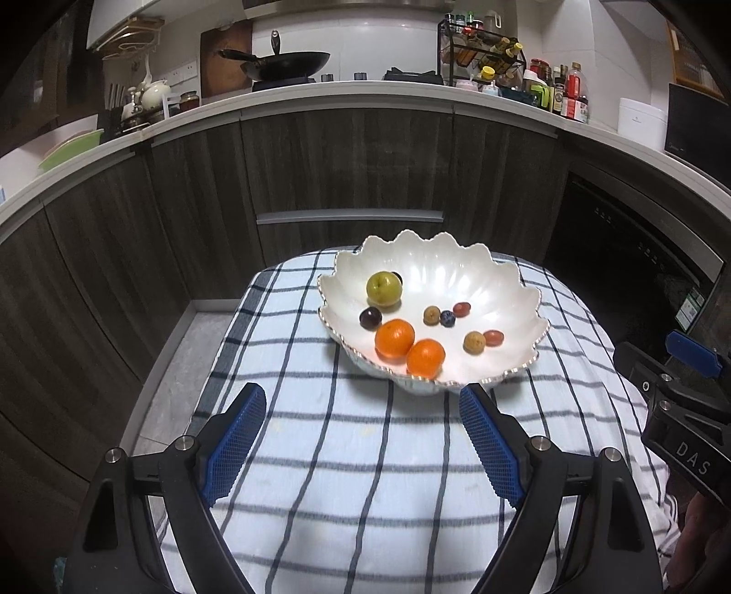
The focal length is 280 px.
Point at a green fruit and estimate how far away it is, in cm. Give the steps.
Location: (384, 289)
Opposite edges: (376, 273), (391, 304)
Size in pixels = sqrt((391 - 376)^2 + (304 - 273)^2) = 34 px
Physical size: about 4.6 cm
Distance from the camera = focal length * physical size / size in pixels = 280 * 4.6 / 34 = 37.9 cm
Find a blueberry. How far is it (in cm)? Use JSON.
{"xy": [447, 318], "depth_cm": 35.1}
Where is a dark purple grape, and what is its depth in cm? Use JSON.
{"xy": [371, 316], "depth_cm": 34.4}
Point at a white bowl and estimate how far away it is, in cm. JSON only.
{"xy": [442, 273], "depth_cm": 42.3}
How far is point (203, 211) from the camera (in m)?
0.775
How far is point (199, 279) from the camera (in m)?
0.962
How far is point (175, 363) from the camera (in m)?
0.885
